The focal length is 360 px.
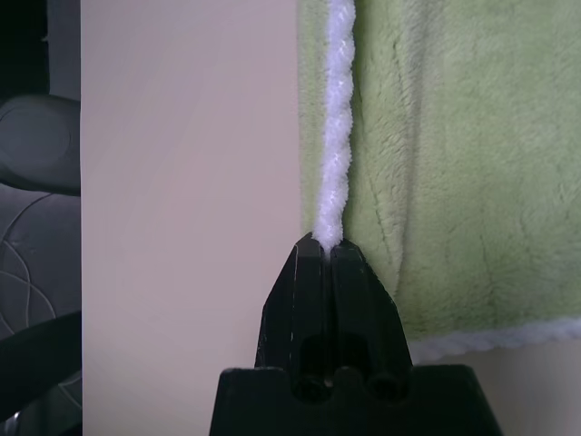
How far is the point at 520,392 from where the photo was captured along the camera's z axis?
134mm

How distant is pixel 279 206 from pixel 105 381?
114 mm

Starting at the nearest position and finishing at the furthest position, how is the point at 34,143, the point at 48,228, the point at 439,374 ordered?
the point at 439,374
the point at 34,143
the point at 48,228

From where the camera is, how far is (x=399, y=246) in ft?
0.410

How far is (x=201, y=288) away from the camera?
0.152 m

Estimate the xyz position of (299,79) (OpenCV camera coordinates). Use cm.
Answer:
(0.6, -5.6, 14.1)

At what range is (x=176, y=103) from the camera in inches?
5.95

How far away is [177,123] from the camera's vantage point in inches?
5.96

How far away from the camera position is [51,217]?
38.10 inches

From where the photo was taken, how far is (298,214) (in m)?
0.145

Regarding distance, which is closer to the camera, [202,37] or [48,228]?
[202,37]

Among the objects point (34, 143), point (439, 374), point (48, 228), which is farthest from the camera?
point (48, 228)

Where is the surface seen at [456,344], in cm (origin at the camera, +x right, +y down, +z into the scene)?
(6.2, 4.5, 12.7)

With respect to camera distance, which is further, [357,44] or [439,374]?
[357,44]

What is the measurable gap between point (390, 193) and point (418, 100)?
0.111ft

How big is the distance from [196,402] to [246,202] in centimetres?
9.1

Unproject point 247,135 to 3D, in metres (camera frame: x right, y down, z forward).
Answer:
(-0.016, -0.035, 0.147)

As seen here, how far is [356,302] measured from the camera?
0.288 ft

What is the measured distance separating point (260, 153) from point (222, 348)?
0.276 ft

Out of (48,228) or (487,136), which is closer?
(487,136)

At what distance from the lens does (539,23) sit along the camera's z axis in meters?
0.125

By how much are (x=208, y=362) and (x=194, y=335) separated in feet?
0.043

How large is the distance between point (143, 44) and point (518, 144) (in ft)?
0.505
